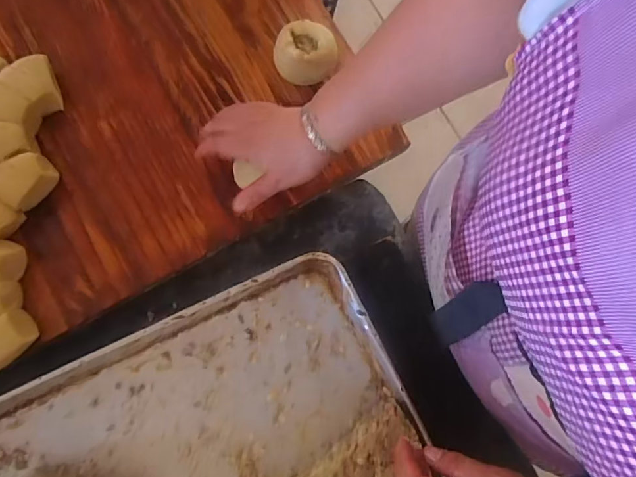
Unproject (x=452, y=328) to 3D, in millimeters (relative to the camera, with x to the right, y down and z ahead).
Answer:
(115, 77, 387)

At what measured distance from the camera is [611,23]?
174 mm

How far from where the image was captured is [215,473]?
0.506m

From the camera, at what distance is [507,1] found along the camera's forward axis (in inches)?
13.75

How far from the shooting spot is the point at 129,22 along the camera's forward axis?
22.18 inches

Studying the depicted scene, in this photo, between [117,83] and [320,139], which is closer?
[320,139]

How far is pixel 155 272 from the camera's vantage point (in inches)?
19.64

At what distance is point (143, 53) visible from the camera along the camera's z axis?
1.834 feet

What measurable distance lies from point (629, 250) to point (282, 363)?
1.406ft

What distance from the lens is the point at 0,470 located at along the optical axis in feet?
1.594

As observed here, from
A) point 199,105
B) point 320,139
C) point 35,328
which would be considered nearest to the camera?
point 320,139

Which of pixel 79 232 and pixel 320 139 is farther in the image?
pixel 79 232

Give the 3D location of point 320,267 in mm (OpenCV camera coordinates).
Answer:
(3, 36, 555)

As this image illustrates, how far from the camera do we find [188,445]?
20.20 inches

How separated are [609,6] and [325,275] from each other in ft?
1.373

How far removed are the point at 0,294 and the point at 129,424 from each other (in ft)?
0.655

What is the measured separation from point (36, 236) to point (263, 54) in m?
0.353

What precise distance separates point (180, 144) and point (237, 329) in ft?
0.769

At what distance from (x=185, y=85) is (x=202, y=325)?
29.9 centimetres

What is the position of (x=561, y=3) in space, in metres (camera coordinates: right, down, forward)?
(0.109, -0.106, 0.200)

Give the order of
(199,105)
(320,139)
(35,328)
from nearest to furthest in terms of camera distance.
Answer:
(320,139)
(35,328)
(199,105)

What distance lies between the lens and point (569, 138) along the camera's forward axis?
0.617 feet

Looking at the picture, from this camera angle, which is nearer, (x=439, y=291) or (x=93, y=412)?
(x=439, y=291)
